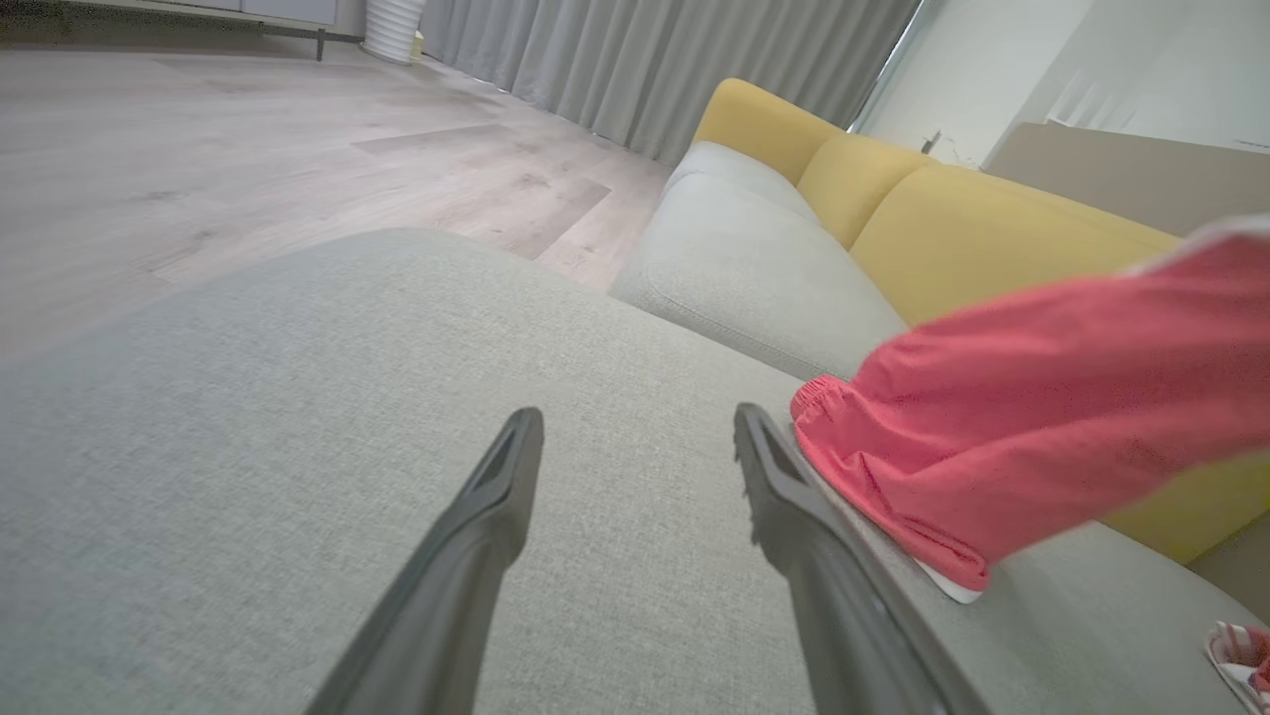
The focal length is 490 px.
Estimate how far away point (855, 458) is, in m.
0.32
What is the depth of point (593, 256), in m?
1.57
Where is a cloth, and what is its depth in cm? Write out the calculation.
Position in the image: (1016, 418)
Opposite edges: (1015, 294), (1122, 505)
Size in pixels = √((1122 - 1015)² + (505 - 294)²) = 237 px
Physical size ≈ 12.0 cm
Depth = focal length × physical size / size in pixels = 490 × 12.0 / 237 = 24.8 cm
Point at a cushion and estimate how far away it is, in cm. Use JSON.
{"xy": [738, 271], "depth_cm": 72.9}
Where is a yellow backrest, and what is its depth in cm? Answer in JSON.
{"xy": [857, 167], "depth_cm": 180.6}
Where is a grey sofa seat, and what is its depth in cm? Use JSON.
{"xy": [244, 440], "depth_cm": 20.4}
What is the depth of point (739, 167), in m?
1.99
